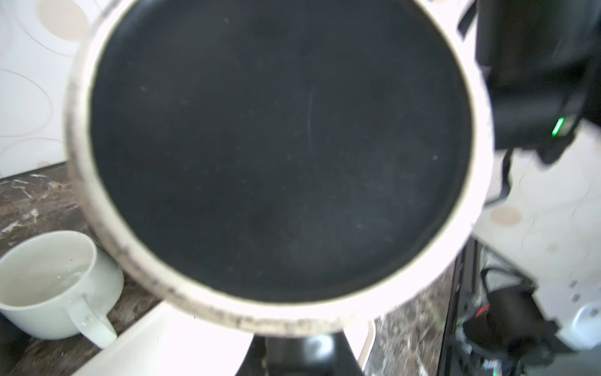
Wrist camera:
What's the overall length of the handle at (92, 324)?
61 mm.
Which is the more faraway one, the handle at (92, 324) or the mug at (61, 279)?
The mug.
